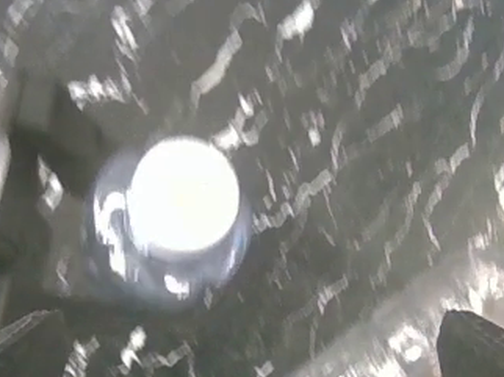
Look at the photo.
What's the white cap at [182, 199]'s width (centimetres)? approx. 3.3 centimetres
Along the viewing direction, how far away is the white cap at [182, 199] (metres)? approx. 0.199 metres
